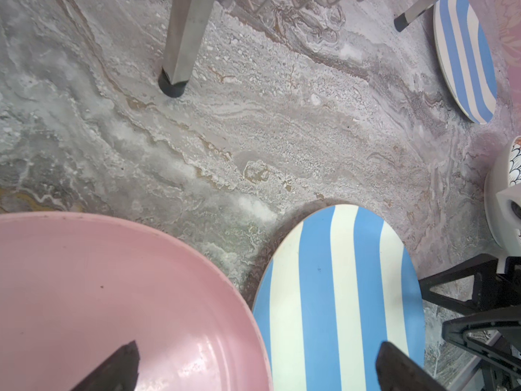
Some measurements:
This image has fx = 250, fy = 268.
Where should a highlight box go to cover the striped plate located at x=339, y=293, left or right?
right

After mirroring the image left-to-right, is the pink plate located at x=34, y=291 on the right or left side?
right

